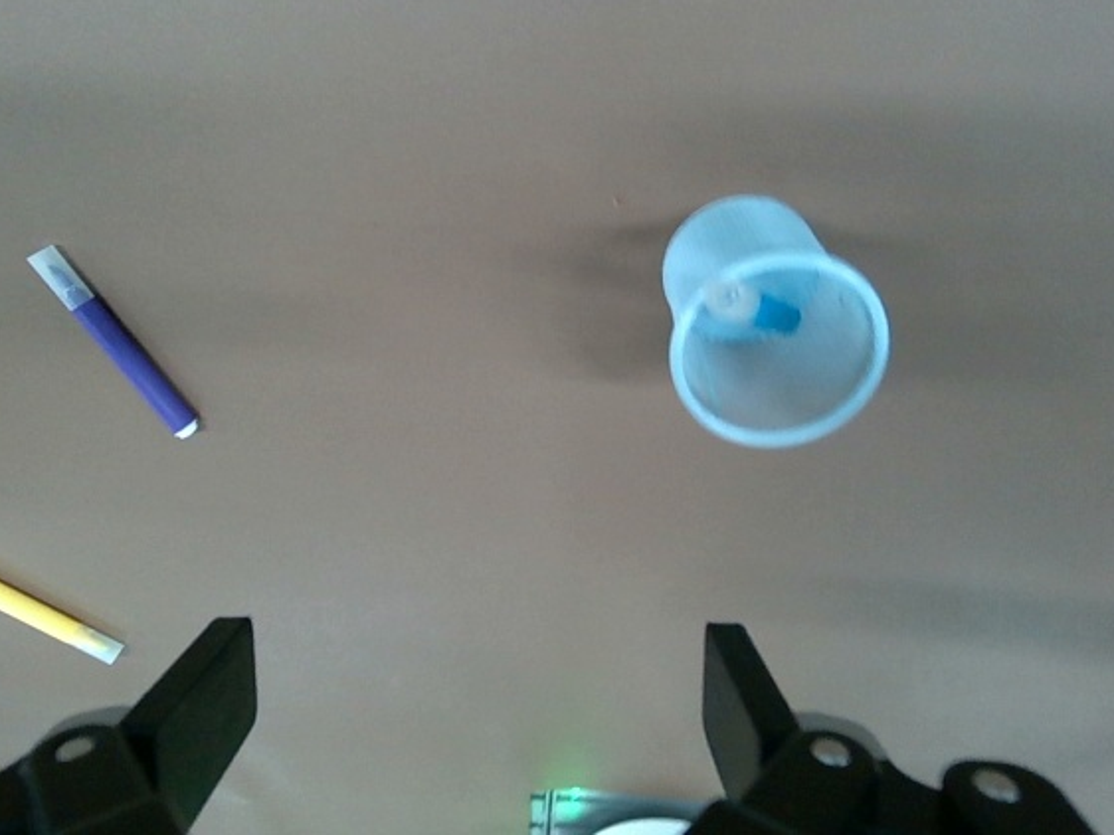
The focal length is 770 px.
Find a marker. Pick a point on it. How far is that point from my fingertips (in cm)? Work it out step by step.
Where the fingertips would meet: at (486, 642), depth ≈ 16.4 cm
Marker: at (50, 266), depth ≈ 42.5 cm
Forward = object depth − fingertip depth = 42.5 − 16.4 = 26.1 cm
Right of the fingertips ≈ -26.2 cm
Down from the fingertips ≈ -11.4 cm
Straight-line distance = √(forward² + right² + down²) = √(26.1² + (-26.2)² + (-11.4)²) = 38.7 cm
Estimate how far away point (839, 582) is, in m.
0.497
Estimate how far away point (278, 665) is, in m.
0.571
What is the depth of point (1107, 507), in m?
0.456
